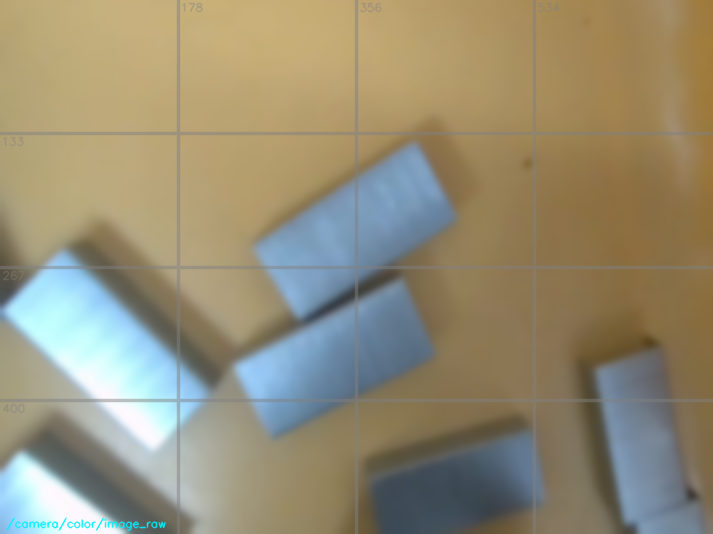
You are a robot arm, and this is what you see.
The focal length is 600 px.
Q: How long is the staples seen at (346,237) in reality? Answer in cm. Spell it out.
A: Three centimetres.
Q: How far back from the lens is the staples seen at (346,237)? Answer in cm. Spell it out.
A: Nine centimetres.
